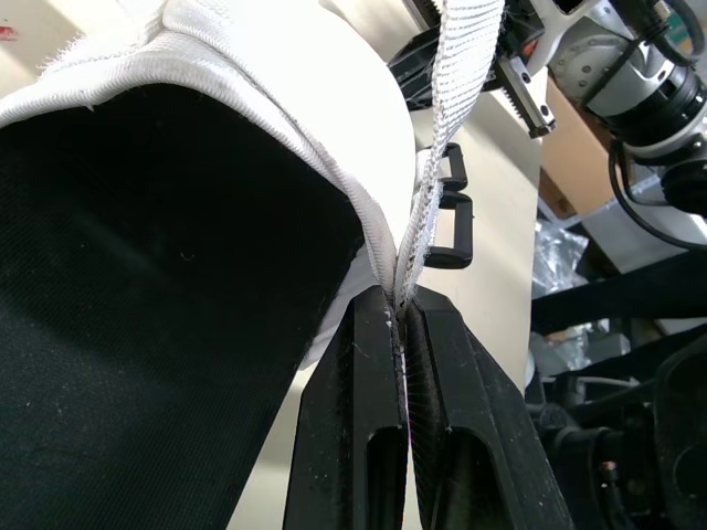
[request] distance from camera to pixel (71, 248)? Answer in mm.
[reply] about 107 millimetres
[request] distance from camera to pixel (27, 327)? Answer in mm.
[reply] about 98 millimetres
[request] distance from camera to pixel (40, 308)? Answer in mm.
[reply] about 100 millimetres
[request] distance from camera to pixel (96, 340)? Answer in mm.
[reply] about 105 millimetres
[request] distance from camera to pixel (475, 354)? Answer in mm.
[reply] about 71 millimetres
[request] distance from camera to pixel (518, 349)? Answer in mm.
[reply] about 252 millimetres
